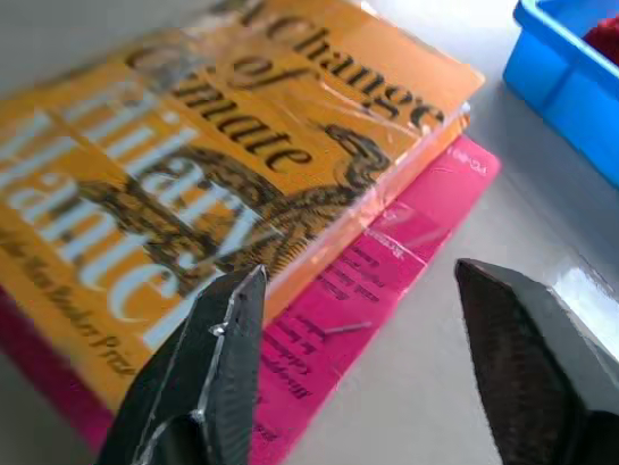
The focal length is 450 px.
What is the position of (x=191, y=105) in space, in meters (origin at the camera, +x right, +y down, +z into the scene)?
(-0.054, -0.059, 0.206)

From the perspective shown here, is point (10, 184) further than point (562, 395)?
Yes

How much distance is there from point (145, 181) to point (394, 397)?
0.137 metres

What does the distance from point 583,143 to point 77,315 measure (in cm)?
29.9

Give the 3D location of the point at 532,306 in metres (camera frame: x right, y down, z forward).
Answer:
(0.037, 0.012, 0.073)

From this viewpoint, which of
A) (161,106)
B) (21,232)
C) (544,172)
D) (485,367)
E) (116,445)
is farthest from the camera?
(544,172)

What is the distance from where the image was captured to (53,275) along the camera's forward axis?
6.02 inches

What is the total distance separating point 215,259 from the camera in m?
0.161

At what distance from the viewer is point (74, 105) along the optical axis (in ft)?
0.663

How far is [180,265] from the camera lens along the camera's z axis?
0.159m

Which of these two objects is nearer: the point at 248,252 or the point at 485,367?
the point at 485,367

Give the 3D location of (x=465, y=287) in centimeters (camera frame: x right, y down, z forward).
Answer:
(3.5, 1.2, 10.1)

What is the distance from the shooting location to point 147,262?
0.520 ft

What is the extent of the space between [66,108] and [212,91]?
0.214ft

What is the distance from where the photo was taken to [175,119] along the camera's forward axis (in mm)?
200

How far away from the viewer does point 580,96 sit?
10.47 inches

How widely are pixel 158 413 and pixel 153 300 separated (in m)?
0.095

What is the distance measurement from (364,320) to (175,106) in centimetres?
12.7

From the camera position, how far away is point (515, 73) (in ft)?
1.004

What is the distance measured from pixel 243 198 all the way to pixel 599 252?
20.7cm

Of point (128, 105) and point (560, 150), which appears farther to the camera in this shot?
point (560, 150)

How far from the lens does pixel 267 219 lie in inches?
6.83

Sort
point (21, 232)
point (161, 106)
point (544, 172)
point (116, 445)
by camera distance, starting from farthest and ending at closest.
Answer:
point (544, 172) > point (161, 106) > point (21, 232) > point (116, 445)
